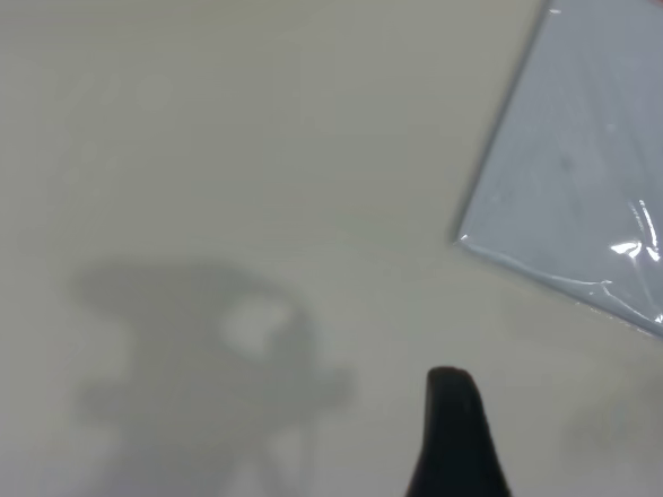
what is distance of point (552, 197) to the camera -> 46.4 cm.
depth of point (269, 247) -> Its depth is about 42.9 cm.
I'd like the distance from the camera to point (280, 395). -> Roughly 41.8 cm.
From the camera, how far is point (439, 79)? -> The depth is 46.4 cm.
